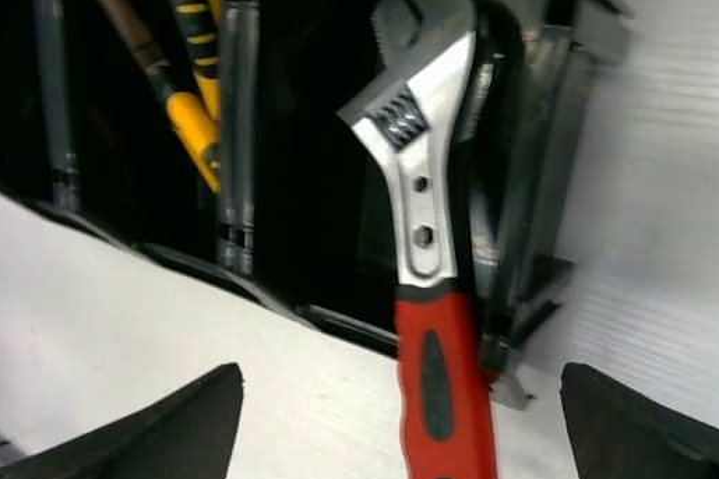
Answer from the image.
The distance between the lens and the tray near (542, 281) is 18.9 cm.
Centering the tool tip on the red-handled adjustable wrench near (448, 415) calls for a sideways translation of 1.7 cm to the right.
Lining my fingers up with the tray near (542, 281) takes a sideways move of 4.9 cm to the right.
The horizontal offset in the image from the tool tip to the yellow-handled pliers near (197, 123) is 9.0 cm to the left.
